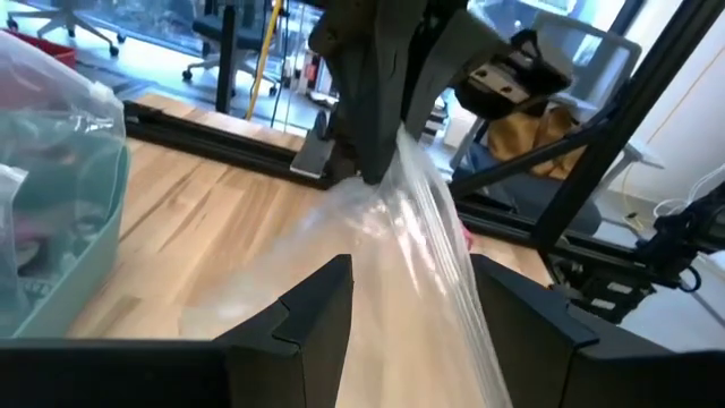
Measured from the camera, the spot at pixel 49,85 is 26 centimetres away.
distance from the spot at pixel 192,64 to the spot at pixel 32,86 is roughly 310 centimetres
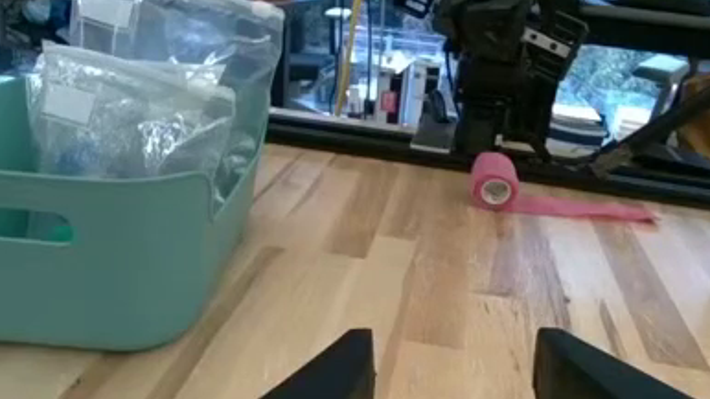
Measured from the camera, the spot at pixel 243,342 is 39 centimetres away.
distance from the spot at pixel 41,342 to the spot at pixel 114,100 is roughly 16 centimetres
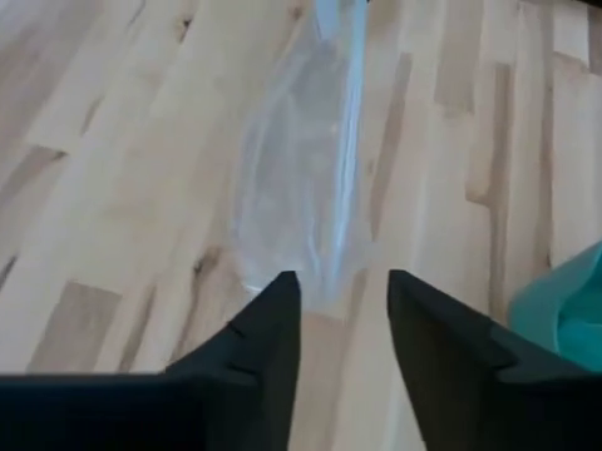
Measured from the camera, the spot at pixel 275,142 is 38 centimetres away.
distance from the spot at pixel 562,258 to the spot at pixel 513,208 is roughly 6 centimetres
